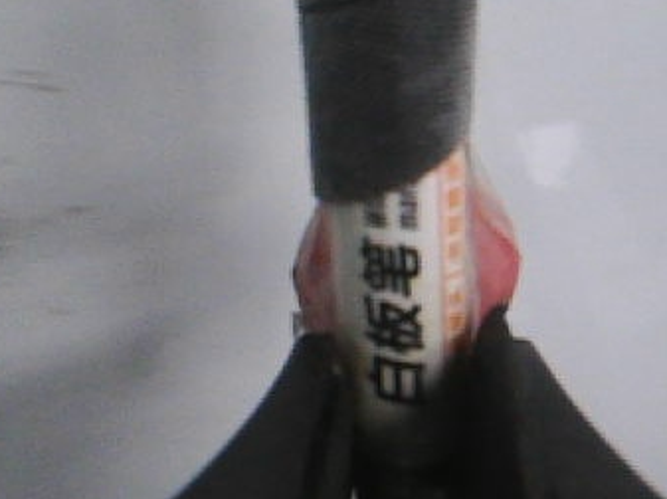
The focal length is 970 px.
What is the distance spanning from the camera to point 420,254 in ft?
0.351

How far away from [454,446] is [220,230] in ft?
0.289

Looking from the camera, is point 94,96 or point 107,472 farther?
point 107,472

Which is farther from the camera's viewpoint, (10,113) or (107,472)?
(107,472)

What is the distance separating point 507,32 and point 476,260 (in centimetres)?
8.3

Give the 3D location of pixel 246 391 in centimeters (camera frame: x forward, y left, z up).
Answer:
(22.4, 1.9, -3.2)

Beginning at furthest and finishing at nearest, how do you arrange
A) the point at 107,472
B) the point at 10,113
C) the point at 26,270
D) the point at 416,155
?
the point at 107,472 > the point at 26,270 > the point at 10,113 > the point at 416,155

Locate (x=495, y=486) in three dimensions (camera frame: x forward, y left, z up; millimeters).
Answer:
(105, -17, -25)

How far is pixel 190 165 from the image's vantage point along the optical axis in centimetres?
18.2

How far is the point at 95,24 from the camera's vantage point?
16.0cm

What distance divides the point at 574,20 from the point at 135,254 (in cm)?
9.7

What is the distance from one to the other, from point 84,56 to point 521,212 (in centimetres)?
10.0

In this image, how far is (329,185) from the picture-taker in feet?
0.351

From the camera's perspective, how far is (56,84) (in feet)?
0.541

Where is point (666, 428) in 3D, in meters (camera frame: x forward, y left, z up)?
(0.279, -0.097, -0.052)

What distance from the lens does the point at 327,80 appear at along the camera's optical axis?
10.0cm

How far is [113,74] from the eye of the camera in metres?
0.166

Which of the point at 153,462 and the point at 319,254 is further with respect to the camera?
the point at 153,462

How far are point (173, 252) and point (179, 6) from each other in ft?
0.169

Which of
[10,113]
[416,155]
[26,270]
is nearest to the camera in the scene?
[416,155]

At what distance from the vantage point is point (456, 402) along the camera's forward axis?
0.382ft

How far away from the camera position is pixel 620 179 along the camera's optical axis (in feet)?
0.706

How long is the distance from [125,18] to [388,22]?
8.1cm
